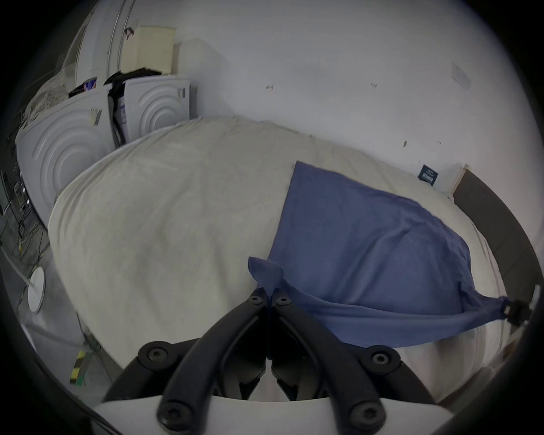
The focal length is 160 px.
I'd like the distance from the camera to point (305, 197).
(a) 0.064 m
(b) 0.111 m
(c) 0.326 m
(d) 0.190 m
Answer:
c
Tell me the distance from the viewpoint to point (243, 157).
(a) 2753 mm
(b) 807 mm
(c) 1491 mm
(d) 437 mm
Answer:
d
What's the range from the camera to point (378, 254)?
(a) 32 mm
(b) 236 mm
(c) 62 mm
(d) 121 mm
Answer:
b
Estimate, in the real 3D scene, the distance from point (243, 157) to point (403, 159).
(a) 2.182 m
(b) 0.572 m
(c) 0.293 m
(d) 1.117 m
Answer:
d
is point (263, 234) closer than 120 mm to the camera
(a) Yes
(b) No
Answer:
b
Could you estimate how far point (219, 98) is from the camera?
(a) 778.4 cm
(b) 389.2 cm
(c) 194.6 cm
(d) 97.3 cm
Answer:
d
